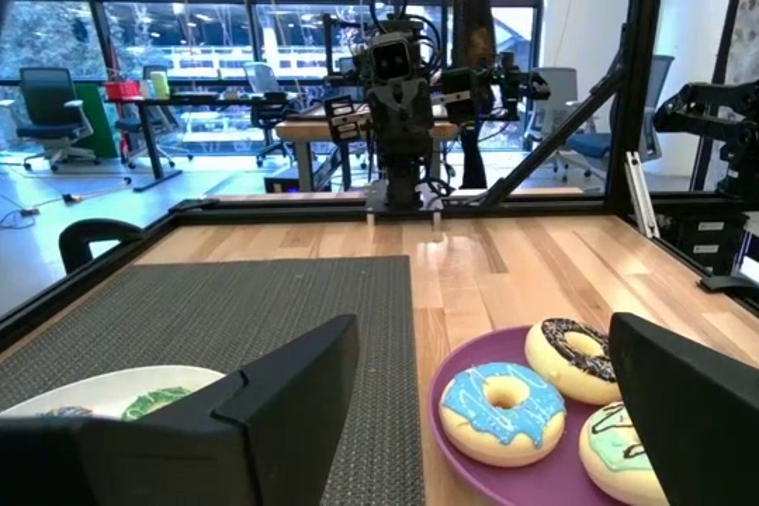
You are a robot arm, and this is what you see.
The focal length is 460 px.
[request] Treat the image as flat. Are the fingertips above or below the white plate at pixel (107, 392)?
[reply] above
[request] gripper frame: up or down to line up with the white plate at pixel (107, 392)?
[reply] down
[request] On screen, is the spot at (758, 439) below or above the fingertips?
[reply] below
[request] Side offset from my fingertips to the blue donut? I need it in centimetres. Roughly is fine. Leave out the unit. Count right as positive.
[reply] +4
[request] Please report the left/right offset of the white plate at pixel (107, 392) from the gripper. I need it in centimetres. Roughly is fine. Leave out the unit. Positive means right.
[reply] -26
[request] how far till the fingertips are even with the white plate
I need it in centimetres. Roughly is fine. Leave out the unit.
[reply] 18
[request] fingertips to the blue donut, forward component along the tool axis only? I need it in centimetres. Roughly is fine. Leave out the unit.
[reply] 13
